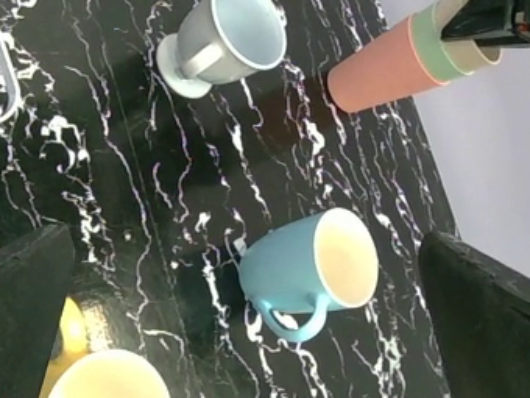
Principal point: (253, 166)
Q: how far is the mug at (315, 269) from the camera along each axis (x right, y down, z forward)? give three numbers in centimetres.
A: [4.8, 8.0, 47.3]
